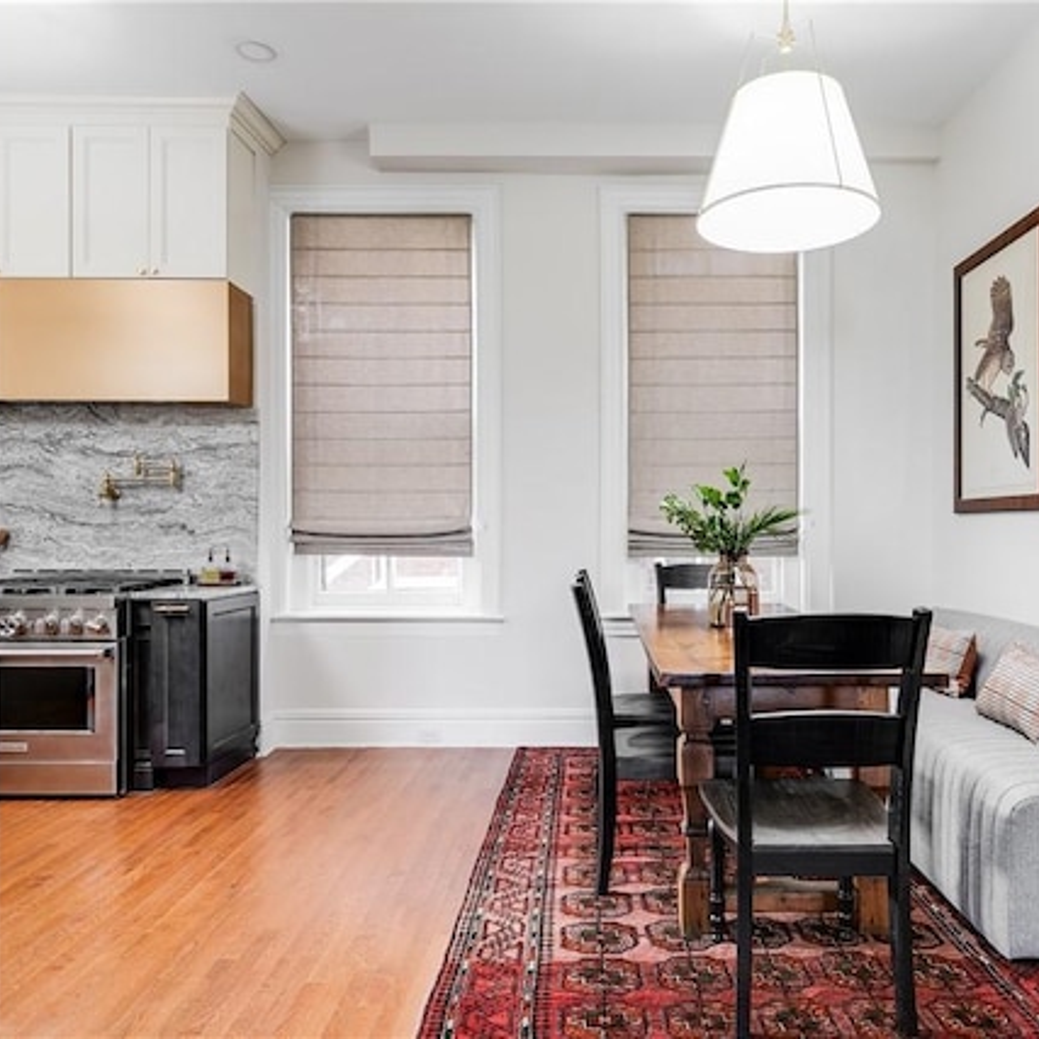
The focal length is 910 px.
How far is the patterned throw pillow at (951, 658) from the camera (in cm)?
343.8
